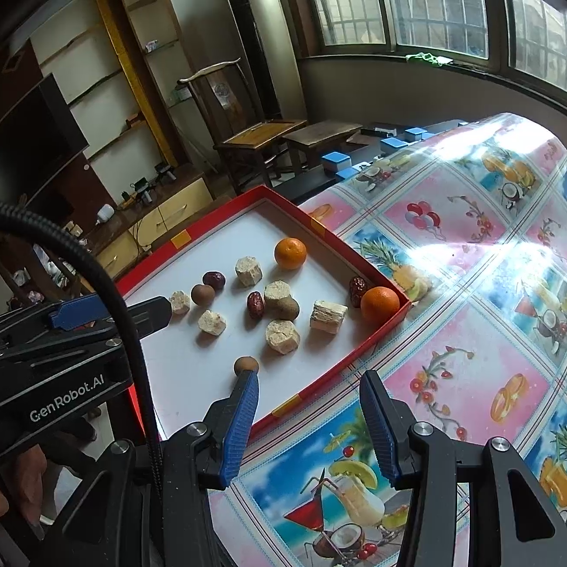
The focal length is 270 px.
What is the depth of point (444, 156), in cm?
30.7
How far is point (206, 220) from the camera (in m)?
0.332
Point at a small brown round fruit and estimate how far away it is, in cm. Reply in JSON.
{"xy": [202, 294], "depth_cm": 26.8}
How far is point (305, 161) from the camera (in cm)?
152.7
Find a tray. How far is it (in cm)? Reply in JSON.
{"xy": [189, 365], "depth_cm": 24.8}
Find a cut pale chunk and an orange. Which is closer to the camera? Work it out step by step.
Cut pale chunk: pixel (328, 315), depth ≈ 22.7 cm
Orange: pixel (289, 253), depth ≈ 26.7 cm
Comparison: 22.7 < 26.7
Answer: cut pale chunk
